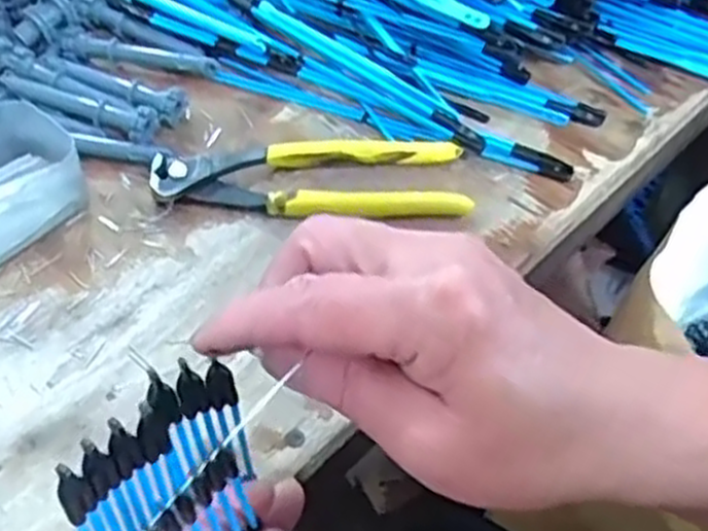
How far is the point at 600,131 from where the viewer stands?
0.476 m

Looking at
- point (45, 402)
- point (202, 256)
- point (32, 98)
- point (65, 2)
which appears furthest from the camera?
point (65, 2)

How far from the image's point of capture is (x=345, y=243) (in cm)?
23.1

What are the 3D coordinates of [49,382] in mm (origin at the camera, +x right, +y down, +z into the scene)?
(-137, 53, 364)

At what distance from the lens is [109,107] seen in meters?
0.457

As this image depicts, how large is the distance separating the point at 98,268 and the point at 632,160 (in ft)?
0.975

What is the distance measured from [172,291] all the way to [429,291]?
0.733 ft

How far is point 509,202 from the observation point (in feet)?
1.453

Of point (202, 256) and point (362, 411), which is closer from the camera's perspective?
point (362, 411)

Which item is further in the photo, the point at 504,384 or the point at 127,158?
the point at 127,158

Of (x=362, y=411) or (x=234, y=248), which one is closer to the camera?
(x=362, y=411)

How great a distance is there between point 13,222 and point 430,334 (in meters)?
0.288

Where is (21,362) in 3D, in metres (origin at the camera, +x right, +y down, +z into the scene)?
(-0.152, 0.044, 0.369)

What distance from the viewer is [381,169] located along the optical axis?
45.3cm

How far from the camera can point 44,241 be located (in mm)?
417

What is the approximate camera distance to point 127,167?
1.479ft

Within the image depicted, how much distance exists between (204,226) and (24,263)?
3.61 inches

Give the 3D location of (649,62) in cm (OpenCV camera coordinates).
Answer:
(18.1, -12.4, 51.1)

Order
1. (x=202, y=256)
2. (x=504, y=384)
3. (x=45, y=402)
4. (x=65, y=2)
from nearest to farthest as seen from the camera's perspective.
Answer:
(x=504, y=384)
(x=45, y=402)
(x=202, y=256)
(x=65, y=2)

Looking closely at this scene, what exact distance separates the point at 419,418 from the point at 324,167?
0.849 ft

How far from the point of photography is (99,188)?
0.445m

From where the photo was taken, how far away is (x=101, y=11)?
526 mm

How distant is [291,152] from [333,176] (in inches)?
1.05
